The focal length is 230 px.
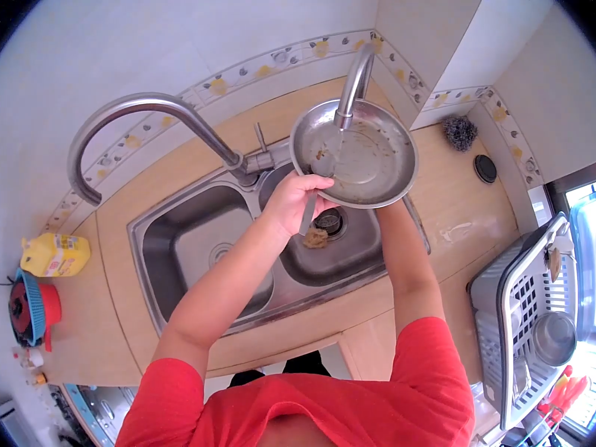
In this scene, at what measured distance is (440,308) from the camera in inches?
10.94

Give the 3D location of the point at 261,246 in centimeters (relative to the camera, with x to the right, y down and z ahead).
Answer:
(-4.8, 3.0, 29.9)

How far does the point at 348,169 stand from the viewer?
14.17 inches

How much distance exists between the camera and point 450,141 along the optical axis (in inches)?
17.33

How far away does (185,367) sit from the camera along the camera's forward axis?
0.644ft

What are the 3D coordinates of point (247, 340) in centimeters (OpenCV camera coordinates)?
(-11.1, 25.8, 44.9)

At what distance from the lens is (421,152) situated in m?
0.493

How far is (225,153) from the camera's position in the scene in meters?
0.380

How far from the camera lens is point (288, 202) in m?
0.297

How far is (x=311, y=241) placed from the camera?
0.599 m

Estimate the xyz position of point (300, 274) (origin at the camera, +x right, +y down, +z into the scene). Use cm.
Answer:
(0.6, 13.2, 58.4)

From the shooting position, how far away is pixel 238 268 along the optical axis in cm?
29.0

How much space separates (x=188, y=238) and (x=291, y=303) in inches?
15.44

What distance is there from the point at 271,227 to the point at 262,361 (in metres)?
0.335
